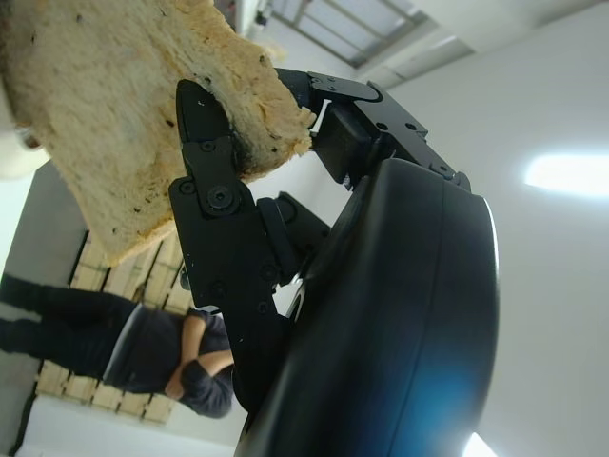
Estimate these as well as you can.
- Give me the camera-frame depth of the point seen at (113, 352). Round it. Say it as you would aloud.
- Four feet.
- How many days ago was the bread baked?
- The photo can't show that.
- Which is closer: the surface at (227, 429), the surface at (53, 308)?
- The surface at (53, 308).
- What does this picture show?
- A black robotic gripper holds a piece of bread with dark specks in a white-walled room, with a person with folded arms in the background.
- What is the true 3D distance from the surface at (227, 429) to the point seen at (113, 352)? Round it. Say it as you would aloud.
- Nine feet.
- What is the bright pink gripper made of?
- The gripper is black, not pink.
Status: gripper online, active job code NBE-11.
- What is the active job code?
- NBE-11
